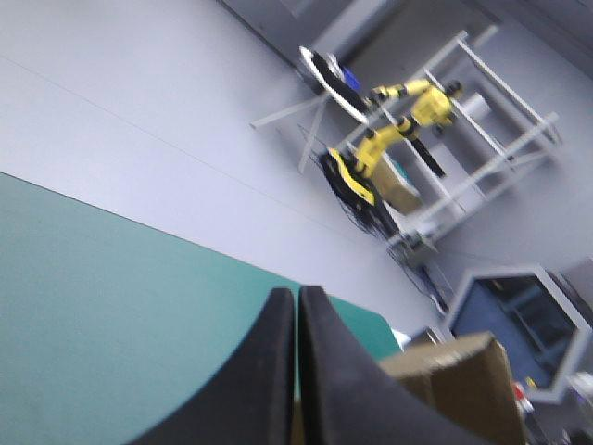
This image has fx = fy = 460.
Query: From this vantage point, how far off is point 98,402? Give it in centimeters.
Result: About 41.3 centimeters.
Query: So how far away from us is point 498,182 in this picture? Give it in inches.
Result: The camera is 180.1 inches from point 498,182.
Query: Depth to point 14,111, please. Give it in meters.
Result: About 1.836 meters from the camera.
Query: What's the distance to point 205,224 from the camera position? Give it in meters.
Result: 2.329 meters.
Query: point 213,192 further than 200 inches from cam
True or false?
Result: false
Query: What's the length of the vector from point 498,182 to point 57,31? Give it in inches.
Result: Estimated: 156.4 inches.
